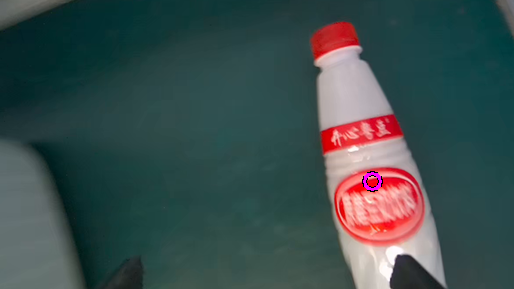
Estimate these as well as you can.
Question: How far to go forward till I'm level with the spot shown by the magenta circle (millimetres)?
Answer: Close to 67 mm.

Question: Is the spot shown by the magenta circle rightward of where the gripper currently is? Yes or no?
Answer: Yes

